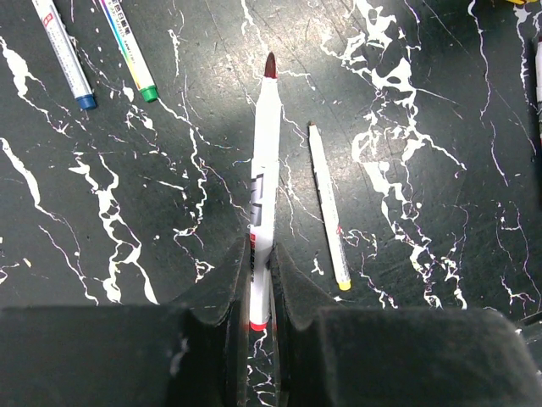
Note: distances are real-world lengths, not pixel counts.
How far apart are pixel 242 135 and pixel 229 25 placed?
0.226ft

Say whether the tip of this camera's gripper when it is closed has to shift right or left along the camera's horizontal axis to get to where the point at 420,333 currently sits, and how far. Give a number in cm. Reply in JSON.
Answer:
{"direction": "right", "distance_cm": 1.7}

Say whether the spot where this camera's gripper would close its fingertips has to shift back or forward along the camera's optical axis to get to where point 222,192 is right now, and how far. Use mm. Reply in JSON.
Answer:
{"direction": "forward", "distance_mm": 90}

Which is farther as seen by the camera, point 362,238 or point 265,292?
point 362,238

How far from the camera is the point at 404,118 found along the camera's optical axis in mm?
233

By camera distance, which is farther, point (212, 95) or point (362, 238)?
point (362, 238)

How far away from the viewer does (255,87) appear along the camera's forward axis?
0.722 feet

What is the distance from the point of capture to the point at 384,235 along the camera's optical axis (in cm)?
25.8

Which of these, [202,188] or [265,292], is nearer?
[265,292]

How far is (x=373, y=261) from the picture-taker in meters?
0.263

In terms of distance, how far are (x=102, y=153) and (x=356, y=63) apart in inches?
7.12

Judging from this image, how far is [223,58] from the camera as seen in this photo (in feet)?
0.701

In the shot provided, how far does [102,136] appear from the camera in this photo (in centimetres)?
22.2

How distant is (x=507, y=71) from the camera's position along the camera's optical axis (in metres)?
0.229

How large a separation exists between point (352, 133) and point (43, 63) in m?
0.206

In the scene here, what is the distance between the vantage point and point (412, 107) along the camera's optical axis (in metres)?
0.231

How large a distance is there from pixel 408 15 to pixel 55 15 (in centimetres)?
21.9

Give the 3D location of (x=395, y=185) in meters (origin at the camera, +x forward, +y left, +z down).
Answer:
(0.247, -0.097, -0.015)

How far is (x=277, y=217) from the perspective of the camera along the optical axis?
0.247 metres

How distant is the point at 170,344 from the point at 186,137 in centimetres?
20.8

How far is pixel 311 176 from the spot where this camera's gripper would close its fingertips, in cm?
10.5

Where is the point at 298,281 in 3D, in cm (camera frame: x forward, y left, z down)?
(9.6, -1.0, 2.2)

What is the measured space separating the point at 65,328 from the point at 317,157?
0.689ft

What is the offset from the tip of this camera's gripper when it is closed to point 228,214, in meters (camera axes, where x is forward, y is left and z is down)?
(0.095, 0.025, -0.012)

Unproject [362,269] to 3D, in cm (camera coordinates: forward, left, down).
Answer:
(26.5, -7.7, 5.1)
